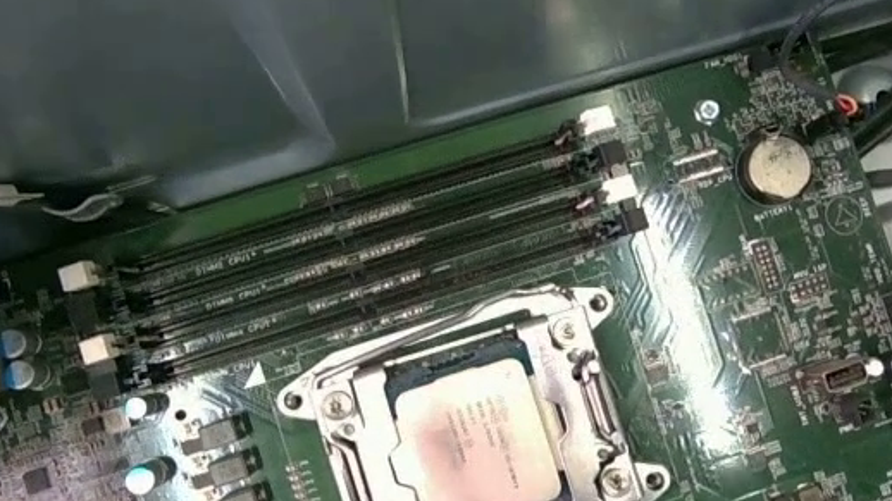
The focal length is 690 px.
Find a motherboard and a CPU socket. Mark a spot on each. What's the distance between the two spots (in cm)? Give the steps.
Motherboard: pixel (615, 317), depth ~ 20.8 cm
CPU socket: pixel (469, 427), depth ~ 19.4 cm
Difference across the image ~ 5.4 cm
Depth difference = 20.8 - 19.4 = 1.4 cm
Distance = sqrt(difference across the image**2 + depth difference**2) = sqrt(5.4**2 + 1.4**2) = 5.6 cm
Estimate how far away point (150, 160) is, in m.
0.168
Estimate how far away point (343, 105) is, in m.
0.166
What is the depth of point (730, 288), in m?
0.211
